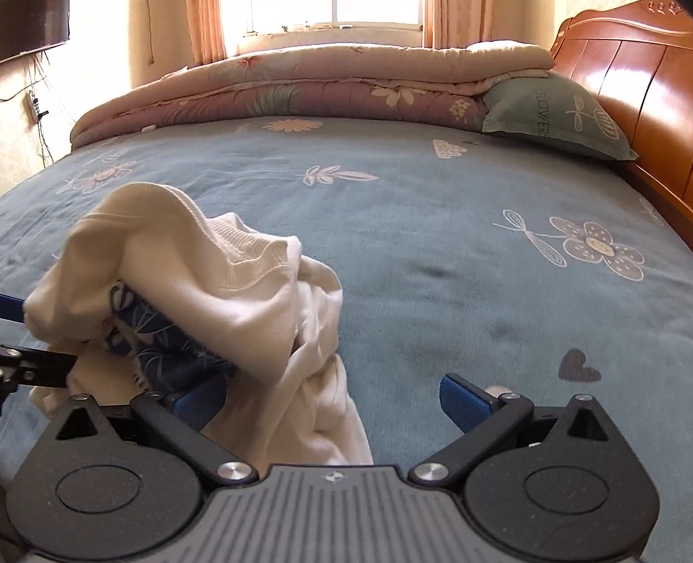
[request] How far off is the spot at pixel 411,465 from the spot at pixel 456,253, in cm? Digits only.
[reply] 22.4
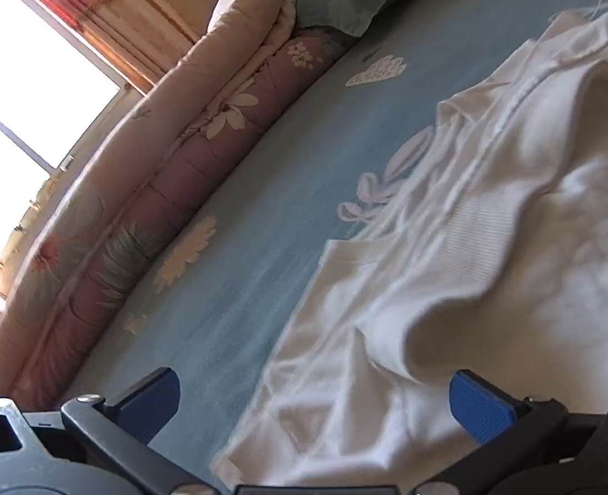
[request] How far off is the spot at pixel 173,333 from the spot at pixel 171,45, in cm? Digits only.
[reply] 203.5
